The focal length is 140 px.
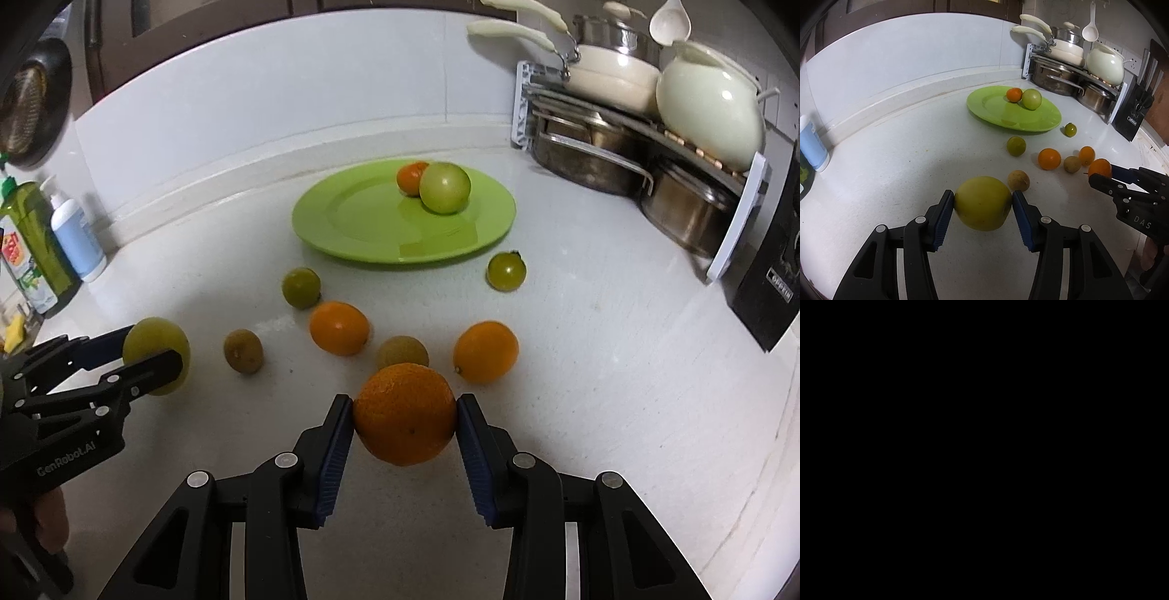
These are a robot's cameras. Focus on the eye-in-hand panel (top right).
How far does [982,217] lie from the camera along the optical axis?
0.10m

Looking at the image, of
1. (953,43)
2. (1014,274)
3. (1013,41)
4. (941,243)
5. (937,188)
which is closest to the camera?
(941,243)

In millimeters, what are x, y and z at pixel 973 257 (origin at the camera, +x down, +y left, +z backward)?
(100, 9, -115)

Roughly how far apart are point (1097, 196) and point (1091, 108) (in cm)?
40.7

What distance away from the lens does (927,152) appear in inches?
8.29

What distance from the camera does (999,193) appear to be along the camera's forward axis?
10.3 cm

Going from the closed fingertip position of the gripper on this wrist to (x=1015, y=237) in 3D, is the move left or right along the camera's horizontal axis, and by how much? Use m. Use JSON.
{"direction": "right", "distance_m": 0.035}

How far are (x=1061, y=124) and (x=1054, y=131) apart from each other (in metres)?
0.04

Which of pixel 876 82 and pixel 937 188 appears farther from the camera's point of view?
pixel 876 82

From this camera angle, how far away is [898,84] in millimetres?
279

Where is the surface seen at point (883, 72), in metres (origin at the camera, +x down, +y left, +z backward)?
(-0.201, 0.236, -0.229)

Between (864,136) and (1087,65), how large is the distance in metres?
0.70

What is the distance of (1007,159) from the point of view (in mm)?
209

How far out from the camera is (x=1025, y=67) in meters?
0.48

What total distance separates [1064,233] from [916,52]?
1.357 feet

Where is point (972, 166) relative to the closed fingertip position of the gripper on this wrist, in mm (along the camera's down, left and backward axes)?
(-21, 15, -66)

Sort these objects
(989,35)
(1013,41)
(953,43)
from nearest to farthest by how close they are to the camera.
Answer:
1. (953,43)
2. (989,35)
3. (1013,41)

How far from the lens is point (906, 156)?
203 mm

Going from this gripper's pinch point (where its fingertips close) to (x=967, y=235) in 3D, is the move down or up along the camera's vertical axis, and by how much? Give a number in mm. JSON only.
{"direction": "down", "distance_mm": 48}

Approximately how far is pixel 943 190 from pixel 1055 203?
0.475 ft

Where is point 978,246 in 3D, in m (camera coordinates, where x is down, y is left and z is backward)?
(0.092, 0.005, -0.124)

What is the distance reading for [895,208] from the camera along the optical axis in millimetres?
143

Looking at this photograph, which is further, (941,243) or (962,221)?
(962,221)

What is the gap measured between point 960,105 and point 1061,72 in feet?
1.26

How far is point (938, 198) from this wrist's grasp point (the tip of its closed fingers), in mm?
63

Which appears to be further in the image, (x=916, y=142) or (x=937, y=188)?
(x=916, y=142)

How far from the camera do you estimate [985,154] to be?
21.3 centimetres
